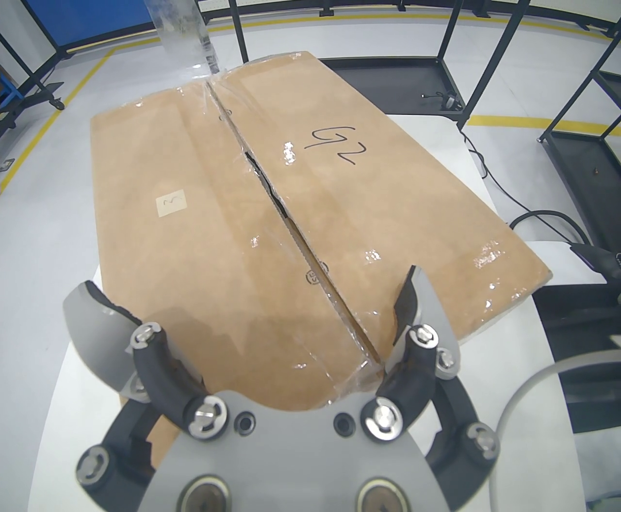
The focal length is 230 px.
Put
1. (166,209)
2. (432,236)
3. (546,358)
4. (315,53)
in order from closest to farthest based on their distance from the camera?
1. (432,236)
2. (166,209)
3. (546,358)
4. (315,53)

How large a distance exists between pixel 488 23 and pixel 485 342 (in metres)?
3.103

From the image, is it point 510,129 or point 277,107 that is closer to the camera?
point 277,107

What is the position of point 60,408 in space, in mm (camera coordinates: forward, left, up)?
(234, 266, -166)

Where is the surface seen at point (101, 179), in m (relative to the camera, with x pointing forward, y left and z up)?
(0.180, 0.159, 0.066)

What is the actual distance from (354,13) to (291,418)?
3106 mm

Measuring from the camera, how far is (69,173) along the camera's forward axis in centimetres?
137.2

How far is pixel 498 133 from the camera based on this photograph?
1.232 m

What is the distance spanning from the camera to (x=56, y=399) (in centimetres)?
23.8

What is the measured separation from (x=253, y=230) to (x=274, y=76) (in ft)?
0.630

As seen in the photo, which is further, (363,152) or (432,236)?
(363,152)

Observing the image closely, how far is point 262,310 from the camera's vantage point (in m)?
0.121

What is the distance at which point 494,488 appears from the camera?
0.643 feet

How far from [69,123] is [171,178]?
2.434m

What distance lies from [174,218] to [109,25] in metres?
3.593

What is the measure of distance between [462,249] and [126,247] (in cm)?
20.5

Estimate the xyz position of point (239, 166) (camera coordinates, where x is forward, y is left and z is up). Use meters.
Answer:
(0.174, 0.043, 0.071)

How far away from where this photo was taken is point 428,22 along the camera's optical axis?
1.878 metres

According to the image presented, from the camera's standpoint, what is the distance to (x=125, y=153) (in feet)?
0.632

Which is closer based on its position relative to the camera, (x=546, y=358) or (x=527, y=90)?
(x=546, y=358)

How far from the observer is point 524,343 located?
251 mm

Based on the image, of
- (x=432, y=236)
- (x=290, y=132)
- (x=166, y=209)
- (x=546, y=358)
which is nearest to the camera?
(x=432, y=236)

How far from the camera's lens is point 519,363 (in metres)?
0.242
